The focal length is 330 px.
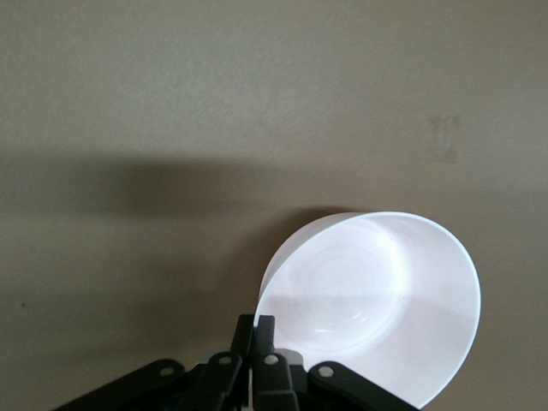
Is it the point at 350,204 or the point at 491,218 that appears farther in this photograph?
the point at 491,218

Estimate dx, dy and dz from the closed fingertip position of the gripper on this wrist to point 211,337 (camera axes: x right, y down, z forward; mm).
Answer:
(-30, 18, 42)

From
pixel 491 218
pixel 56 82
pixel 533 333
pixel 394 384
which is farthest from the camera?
pixel 533 333

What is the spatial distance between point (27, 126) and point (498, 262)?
0.303 m

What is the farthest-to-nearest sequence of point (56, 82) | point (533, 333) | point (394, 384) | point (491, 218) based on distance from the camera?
1. point (533, 333)
2. point (491, 218)
3. point (394, 384)
4. point (56, 82)

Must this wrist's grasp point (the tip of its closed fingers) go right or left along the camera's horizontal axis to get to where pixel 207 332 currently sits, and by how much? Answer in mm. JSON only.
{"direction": "left", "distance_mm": 32}

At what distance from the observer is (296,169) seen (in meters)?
0.193

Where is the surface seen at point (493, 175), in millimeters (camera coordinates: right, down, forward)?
(145, -22, 221)

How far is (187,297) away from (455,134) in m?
0.194

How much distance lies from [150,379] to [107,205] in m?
0.105

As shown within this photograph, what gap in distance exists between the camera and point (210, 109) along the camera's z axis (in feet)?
0.582

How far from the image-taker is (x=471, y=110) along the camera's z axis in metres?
0.207

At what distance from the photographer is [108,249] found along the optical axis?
0.181m

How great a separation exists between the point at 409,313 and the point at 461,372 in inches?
3.93

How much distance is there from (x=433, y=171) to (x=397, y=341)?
0.355 feet

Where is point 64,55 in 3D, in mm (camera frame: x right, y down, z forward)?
(-103, -75, 159)

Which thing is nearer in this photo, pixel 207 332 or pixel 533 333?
pixel 207 332

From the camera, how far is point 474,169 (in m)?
0.217

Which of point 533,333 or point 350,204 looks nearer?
point 350,204

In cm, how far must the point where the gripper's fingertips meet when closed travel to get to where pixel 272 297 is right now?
3.7

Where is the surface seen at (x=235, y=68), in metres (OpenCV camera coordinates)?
(-0.022, -0.075, 0.176)

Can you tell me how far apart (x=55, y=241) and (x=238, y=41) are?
0.470 feet

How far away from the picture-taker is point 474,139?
0.212m

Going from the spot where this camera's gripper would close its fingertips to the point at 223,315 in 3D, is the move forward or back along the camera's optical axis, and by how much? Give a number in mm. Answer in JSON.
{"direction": "forward", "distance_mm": 40}

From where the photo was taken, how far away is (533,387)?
271mm

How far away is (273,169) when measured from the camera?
7.49 inches

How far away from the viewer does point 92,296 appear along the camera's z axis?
0.185 m
